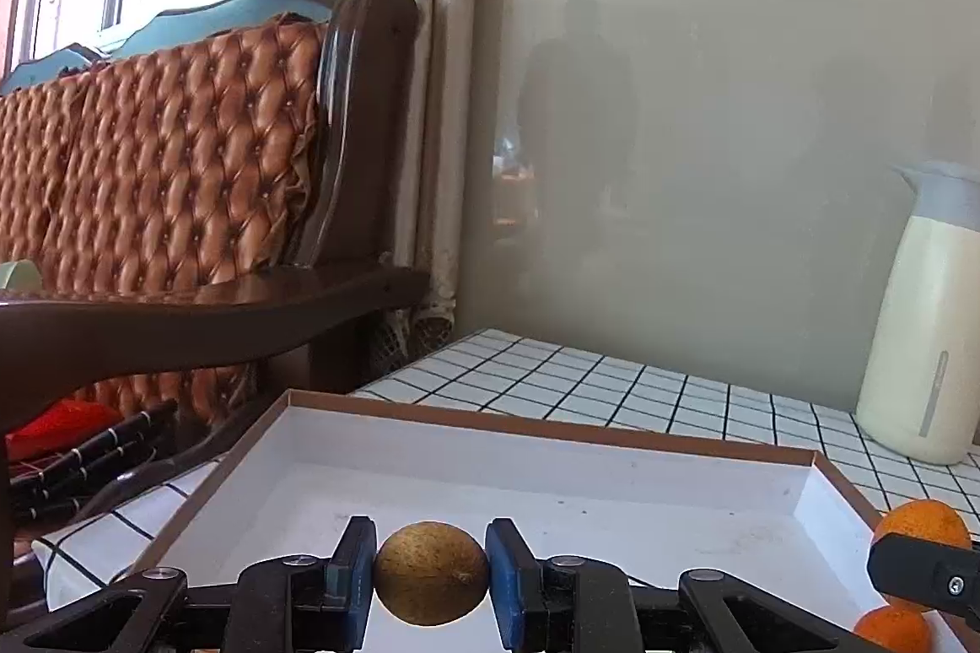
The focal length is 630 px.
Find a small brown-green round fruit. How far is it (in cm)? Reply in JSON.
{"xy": [430, 574], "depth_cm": 12.8}
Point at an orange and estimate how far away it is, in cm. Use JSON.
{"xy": [894, 627], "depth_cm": 19.6}
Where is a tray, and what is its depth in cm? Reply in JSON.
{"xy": [654, 505], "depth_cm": 35.2}
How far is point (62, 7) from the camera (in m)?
1.350
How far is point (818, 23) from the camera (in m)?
0.501
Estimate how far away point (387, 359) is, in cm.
75.1
